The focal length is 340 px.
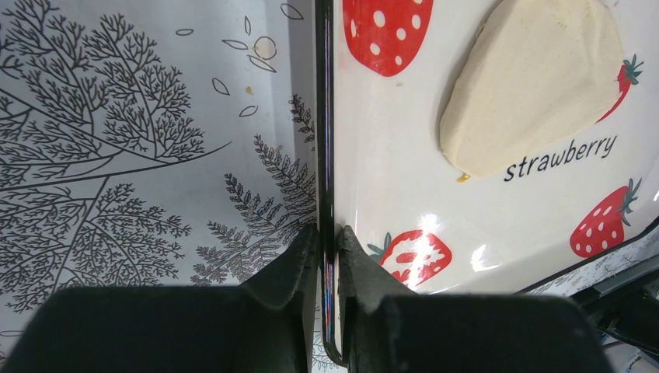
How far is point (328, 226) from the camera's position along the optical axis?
5.60 inches

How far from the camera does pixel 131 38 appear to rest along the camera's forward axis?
0.092 m

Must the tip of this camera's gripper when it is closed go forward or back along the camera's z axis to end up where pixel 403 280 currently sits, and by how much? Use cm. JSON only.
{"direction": "forward", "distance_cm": 4.6}

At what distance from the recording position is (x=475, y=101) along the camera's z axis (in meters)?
0.151

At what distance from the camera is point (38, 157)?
96 mm

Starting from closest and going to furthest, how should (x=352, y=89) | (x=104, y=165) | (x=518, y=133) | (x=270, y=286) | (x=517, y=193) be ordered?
(x=270, y=286), (x=104, y=165), (x=352, y=89), (x=518, y=133), (x=517, y=193)

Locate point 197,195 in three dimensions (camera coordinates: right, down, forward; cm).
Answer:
(-4.9, 0.2, 12.1)

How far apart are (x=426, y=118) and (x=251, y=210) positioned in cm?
8.5

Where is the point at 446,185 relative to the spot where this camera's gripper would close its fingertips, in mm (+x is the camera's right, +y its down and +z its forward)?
(63, -21, 26)

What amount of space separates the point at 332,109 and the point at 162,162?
0.205 ft

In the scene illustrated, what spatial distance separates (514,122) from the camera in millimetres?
171

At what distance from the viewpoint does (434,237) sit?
0.190 metres

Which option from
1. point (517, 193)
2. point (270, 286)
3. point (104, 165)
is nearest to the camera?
point (270, 286)

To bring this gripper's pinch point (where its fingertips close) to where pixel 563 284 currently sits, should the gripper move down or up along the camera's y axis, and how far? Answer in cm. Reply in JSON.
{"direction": "down", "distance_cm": 7.2}

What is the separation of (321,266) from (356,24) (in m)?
0.097

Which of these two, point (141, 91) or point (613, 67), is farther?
point (613, 67)

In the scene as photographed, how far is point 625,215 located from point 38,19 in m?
0.409

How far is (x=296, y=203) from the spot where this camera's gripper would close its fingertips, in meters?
0.019

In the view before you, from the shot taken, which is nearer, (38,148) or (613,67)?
(38,148)

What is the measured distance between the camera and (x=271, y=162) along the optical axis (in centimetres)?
12.8

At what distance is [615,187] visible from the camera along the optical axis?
0.266 m

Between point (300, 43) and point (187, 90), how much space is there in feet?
0.132

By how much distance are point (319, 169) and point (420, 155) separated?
5.2 cm

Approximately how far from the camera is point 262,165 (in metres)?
0.127

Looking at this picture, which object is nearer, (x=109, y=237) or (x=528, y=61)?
(x=109, y=237)

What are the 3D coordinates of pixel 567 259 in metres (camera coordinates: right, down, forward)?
(0.208, 0.061, 0.291)

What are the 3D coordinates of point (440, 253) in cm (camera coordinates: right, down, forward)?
(6.5, 3.8, 20.0)
